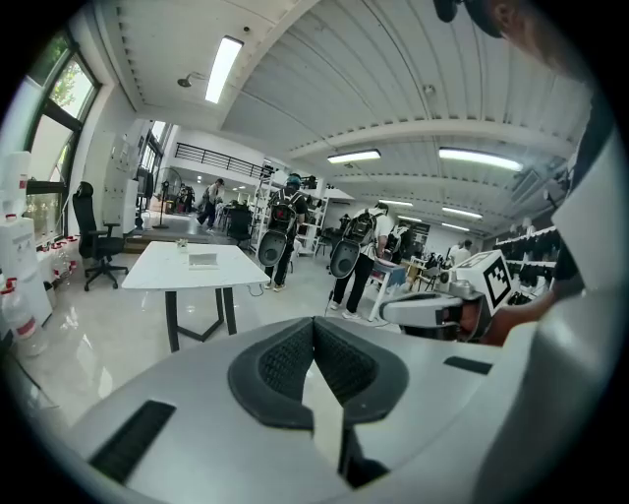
the spot at pixel (x=276, y=142) camera depth ... 3.26 metres
the case at (x=203, y=260) distance from lens ... 0.74 metres
camera range to the spot at pixel (x=340, y=304) ... 2.10 metres
deeper object, the spot at pixel (x=407, y=177) vs the spot at pixel (x=287, y=275) ... the spot at pixel (x=407, y=177)
more distant of the spot at pixel (x=250, y=114) / the spot at pixel (x=376, y=162) ... the spot at pixel (x=376, y=162)
